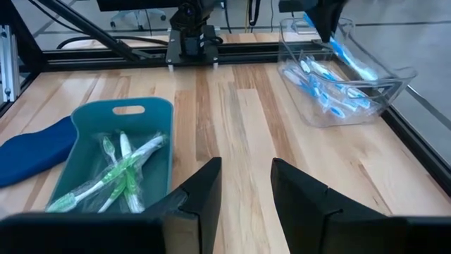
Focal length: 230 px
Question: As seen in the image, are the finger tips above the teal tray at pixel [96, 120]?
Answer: no

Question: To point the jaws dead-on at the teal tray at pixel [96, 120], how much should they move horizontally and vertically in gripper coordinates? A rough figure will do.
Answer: left: 21 centimetres; down: 6 centimetres

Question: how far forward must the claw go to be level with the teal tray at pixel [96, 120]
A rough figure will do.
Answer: 23 centimetres

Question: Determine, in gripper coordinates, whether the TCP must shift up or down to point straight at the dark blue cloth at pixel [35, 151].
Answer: down

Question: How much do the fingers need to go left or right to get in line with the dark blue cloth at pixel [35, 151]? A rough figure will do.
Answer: left: 31 centimetres

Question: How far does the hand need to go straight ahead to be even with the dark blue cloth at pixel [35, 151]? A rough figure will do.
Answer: 22 centimetres

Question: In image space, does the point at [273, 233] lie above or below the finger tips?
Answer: below

